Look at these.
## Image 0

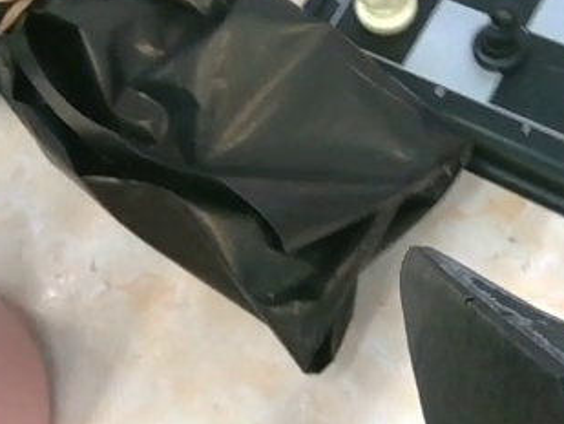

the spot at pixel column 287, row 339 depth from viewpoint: 0.292m
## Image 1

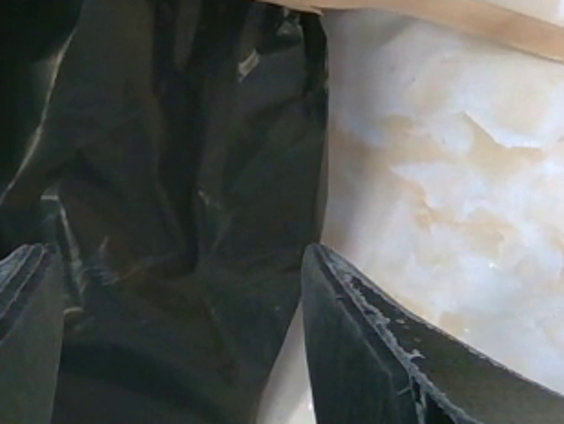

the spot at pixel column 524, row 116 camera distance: 0.248m
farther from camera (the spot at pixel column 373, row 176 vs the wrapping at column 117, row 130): the spot at pixel column 373, row 176
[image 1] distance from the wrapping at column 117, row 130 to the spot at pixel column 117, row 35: 0.025m
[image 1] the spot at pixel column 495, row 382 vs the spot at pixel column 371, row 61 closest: the spot at pixel column 495, row 382
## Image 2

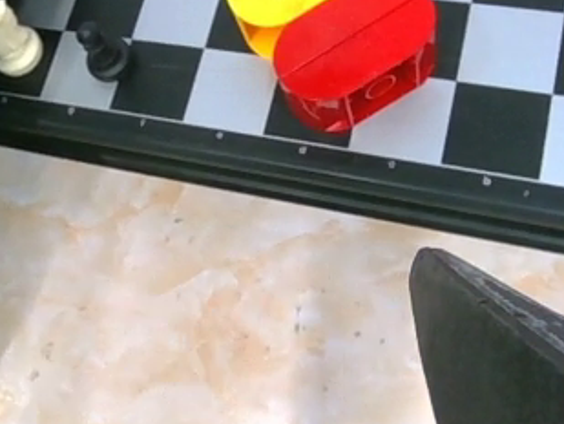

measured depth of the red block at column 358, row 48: 0.295m
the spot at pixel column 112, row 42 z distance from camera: 0.341m
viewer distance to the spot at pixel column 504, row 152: 0.309m
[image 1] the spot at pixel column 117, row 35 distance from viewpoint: 0.199m
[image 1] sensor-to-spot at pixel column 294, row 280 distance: 0.240m
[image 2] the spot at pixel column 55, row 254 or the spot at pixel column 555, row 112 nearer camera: the spot at pixel column 555, row 112
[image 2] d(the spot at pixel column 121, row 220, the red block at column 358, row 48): 0.143m
